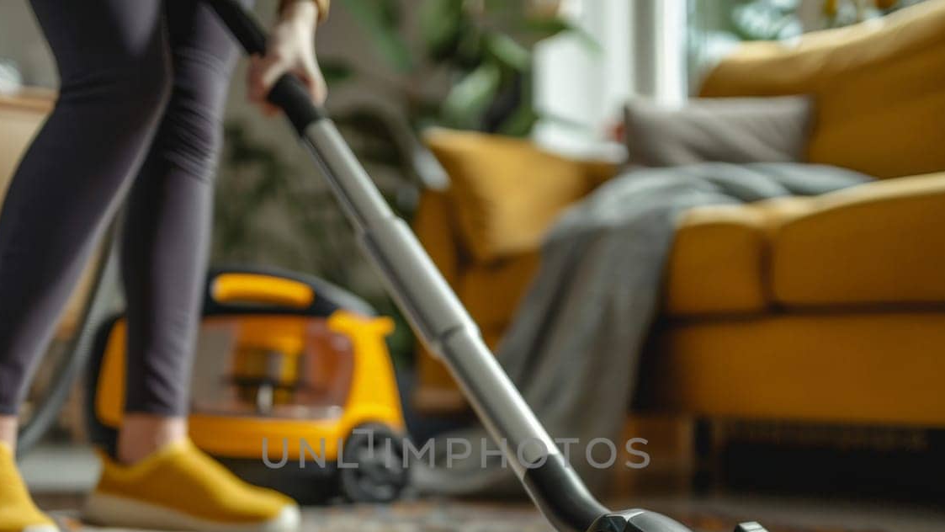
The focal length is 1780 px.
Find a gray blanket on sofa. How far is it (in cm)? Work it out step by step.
Pixel: (607, 305)
Endpoints: (443, 491), (753, 163)
Apparent size = √((753 − 443)² + (491 − 163)²) = 451 px
True size ≈ 72.1 cm
Depth = focal length × true size ÷ apparent size = 1780 × 72.1 ÷ 451 = 284.6 cm
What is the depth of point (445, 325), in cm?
195.2
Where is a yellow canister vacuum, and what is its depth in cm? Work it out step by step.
Pixel: (281, 386)
Endpoints: (100, 327), (405, 427)
Apparent size = √((405 − 100)² + (427 − 327)²) = 321 px
True size ≈ 49.0 cm
Depth = focal length × true size ÷ apparent size = 1780 × 49.0 ÷ 321 = 271.7 cm
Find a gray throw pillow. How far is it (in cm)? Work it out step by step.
Pixel: (719, 130)
Endpoints: (625, 135), (811, 125)
Apparent size = √((811 − 625)² + (135 − 125)²) = 186 px
True size ≈ 34.4 cm
Depth = focal length × true size ÷ apparent size = 1780 × 34.4 ÷ 186 = 329.2 cm
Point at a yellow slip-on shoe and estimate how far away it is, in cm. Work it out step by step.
Pixel: (187, 497)
Endpoints: (98, 486), (297, 511)
Apparent size = √((297 − 98)² + (511 − 486)²) = 201 px
True size ≈ 26.4 cm
Depth = focal length × true size ÷ apparent size = 1780 × 26.4 ÷ 201 = 233.8 cm
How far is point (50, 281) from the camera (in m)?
2.141
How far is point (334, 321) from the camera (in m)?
2.713
